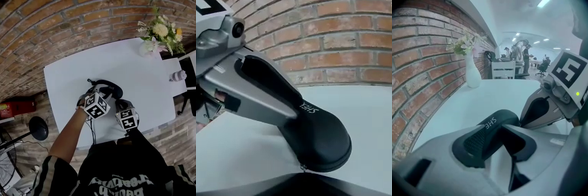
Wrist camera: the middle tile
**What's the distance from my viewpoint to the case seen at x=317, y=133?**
Estimated at 9.5 cm.

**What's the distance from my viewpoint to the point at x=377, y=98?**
Estimated at 23.7 cm.

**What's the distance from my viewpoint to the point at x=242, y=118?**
Estimated at 30.4 cm.

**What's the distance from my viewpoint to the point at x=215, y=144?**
Estimated at 21.3 cm.

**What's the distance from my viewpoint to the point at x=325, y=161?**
Estimated at 7.8 cm.

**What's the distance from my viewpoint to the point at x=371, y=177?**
Estimated at 7.5 cm.

